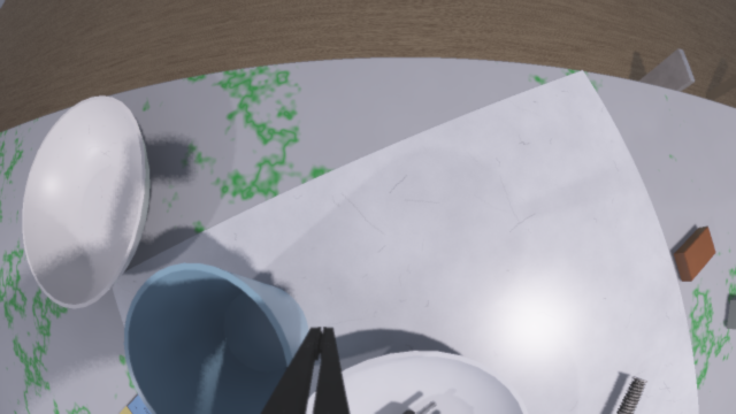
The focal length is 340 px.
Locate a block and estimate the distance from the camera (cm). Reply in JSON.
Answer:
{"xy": [695, 254], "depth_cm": 19.1}

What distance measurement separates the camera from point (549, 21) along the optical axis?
125.7 cm

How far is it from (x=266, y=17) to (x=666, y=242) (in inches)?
62.32

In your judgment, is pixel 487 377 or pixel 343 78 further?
pixel 343 78

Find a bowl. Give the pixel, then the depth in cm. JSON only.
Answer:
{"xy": [86, 201], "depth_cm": 23.2}

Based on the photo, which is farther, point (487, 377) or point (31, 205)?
point (31, 205)

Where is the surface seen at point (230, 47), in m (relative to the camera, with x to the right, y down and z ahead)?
(-0.607, -0.704, 1.290)

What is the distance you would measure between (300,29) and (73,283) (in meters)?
1.366

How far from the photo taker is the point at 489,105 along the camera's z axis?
233mm

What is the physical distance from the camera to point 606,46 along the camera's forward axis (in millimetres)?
1228

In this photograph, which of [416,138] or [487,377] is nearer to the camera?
[487,377]

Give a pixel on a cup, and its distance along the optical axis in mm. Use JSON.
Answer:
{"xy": [209, 340], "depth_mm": 192}

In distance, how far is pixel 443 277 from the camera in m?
0.214

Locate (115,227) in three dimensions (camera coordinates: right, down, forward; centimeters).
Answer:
(-21.1, 1.7, 22.6)

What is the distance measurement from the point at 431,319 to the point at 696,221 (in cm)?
27.4

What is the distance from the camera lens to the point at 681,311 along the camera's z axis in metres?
0.197

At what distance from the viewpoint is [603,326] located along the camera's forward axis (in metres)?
0.201

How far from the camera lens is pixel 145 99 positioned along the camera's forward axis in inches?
9.86

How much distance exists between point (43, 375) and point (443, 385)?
1.336 feet

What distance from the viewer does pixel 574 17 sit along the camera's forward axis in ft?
4.133
